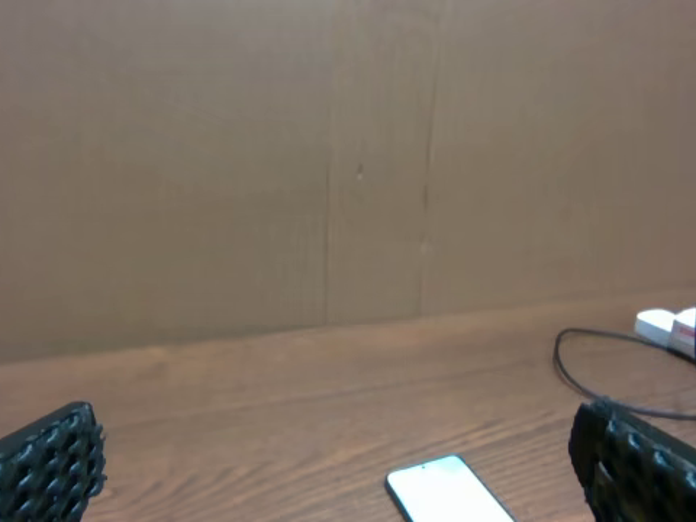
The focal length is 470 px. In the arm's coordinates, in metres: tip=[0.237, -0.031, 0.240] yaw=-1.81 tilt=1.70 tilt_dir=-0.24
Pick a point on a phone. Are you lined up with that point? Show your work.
Phone: pixel (440, 493)
Going straight down, the gripper lands: below the image
Error right in the image ≈ 0.094 m
Error up in the image ≈ 0.222 m
Image right, in the arm's axes = (cos(yaw), sin(yaw)) = (cos(-1.81), sin(-1.81)) = (-0.237, -0.972)
Image up, in the arm's axes = (-sin(yaw), cos(yaw)) = (0.972, -0.237)
Move = error right × image right + error up × image up = 0.094 × (-0.237, -0.972) + 0.222 × (0.972, -0.237) = (0.194, -0.144) m
Target = tip + move = (0.237, -0.031) + (0.194, -0.144) = (0.431, -0.175) m
Distance to move = √(0.194² + (-0.144)²) = 0.242 m
Lined up (within 0.02 m)? 0.242 ≥ 0.02, so no
